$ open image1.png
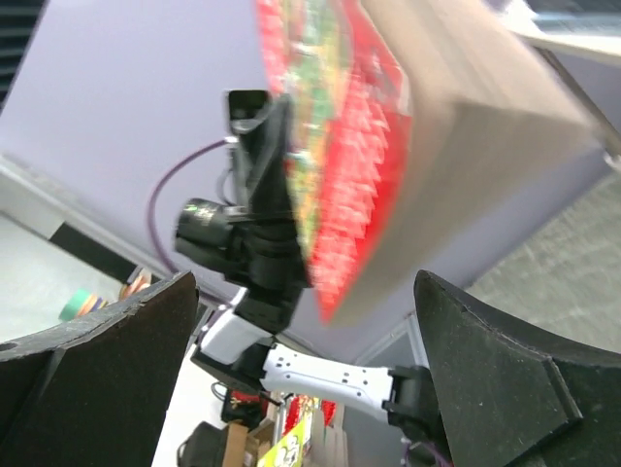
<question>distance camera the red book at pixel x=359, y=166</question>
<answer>Around 11.5 cm</answer>
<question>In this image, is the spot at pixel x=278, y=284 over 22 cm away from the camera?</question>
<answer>Yep</answer>
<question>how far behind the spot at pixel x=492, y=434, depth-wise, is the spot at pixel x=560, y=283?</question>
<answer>Around 51.3 cm</answer>
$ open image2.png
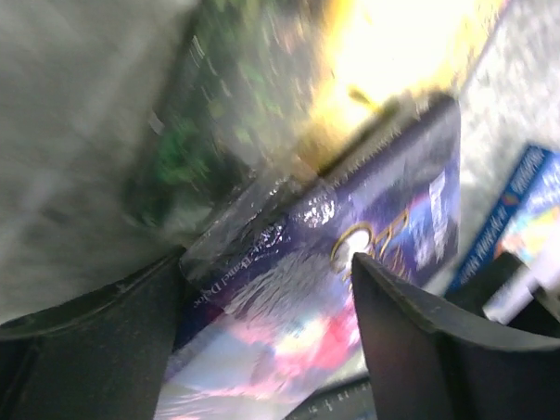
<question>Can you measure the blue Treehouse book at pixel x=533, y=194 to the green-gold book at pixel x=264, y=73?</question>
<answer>Around 32.6 cm</answer>
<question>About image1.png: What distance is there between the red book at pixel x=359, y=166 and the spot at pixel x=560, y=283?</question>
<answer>Around 61.5 cm</answer>
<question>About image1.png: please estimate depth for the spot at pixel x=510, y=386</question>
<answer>Around 7.5 cm</answer>
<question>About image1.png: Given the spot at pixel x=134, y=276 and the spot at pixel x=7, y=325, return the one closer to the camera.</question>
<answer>The spot at pixel x=134, y=276</answer>
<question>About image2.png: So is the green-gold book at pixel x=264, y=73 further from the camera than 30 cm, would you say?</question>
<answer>Nope</answer>
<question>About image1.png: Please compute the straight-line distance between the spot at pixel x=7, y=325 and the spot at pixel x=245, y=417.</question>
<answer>Around 161.4 cm</answer>
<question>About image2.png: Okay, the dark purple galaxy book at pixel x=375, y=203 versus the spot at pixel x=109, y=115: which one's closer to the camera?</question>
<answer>The spot at pixel x=109, y=115</answer>
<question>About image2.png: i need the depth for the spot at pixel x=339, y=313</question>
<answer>Around 18.3 cm</answer>
